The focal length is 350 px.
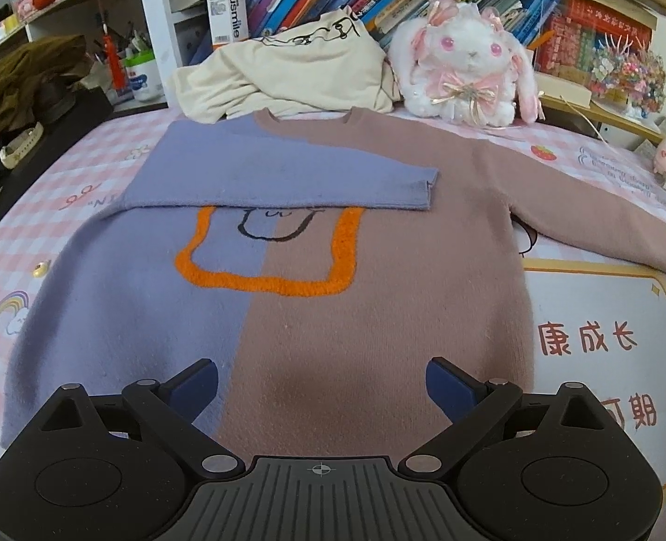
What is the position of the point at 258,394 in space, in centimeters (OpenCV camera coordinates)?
(-4.1, 6.9, 18.2)

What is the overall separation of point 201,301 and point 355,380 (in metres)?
0.116

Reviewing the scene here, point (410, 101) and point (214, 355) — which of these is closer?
point (214, 355)

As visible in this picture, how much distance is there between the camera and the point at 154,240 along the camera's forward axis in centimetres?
27.2

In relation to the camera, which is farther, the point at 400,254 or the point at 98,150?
the point at 98,150

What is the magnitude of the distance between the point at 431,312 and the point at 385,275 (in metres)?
0.042

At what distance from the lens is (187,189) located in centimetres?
30.7

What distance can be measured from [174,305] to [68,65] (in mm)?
637

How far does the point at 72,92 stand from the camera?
1.568 ft

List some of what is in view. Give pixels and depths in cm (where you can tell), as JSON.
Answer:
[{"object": "tabletop", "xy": [601, 310], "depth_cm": 21.8}, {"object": "sweater", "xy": [321, 283], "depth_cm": 23.4}, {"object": "crumpled brown garment", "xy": [24, 78]}, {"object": "white plush rabbit", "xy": [466, 68], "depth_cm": 36.6}]

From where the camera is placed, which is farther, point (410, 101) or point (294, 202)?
point (410, 101)

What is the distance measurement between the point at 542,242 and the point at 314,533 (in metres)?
0.303

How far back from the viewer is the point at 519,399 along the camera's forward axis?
0.271 feet

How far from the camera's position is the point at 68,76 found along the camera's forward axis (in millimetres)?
470

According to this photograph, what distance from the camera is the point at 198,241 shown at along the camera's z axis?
0.875 ft

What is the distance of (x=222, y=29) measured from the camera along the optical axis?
0.438m

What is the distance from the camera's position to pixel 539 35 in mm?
405

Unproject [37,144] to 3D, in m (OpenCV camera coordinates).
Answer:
(-0.516, -0.227, 0.417)
